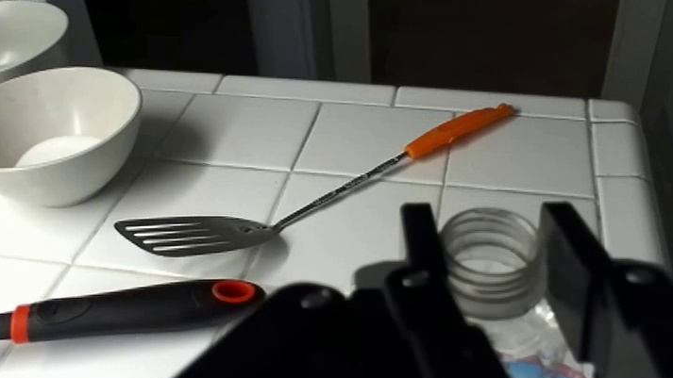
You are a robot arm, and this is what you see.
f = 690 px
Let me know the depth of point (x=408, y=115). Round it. about 0.5 metres
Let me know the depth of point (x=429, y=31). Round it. about 2.4 metres
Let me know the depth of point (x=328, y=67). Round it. about 1.8 metres
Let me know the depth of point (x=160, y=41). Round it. about 2.4 metres
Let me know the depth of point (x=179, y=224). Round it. about 0.4 metres
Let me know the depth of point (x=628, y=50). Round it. about 1.7 metres
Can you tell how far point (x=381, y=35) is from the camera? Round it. about 2.4 metres
